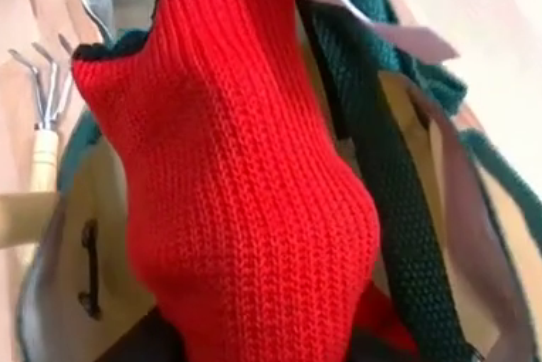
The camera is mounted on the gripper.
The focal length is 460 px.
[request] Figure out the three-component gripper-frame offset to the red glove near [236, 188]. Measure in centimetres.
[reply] left: 1 centimeter, then up: 4 centimeters, then back: 3 centimeters
